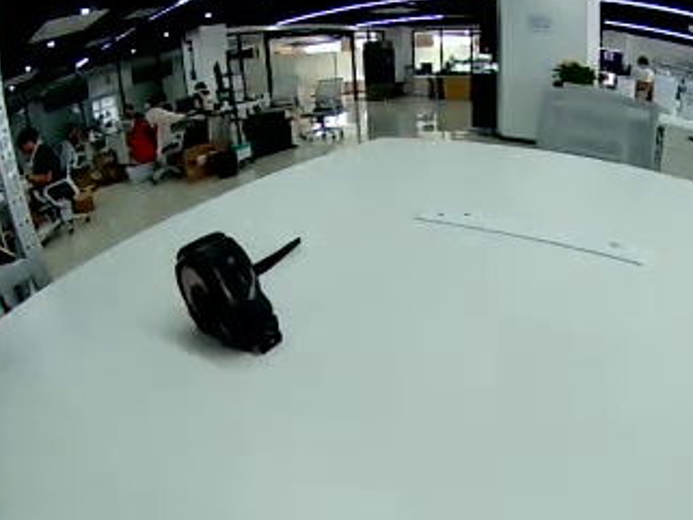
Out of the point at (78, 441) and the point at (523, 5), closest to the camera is the point at (78, 441).
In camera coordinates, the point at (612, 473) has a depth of 20.5 cm.
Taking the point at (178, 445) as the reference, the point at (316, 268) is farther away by 22.2 cm.
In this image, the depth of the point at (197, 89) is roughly 577.7 cm.
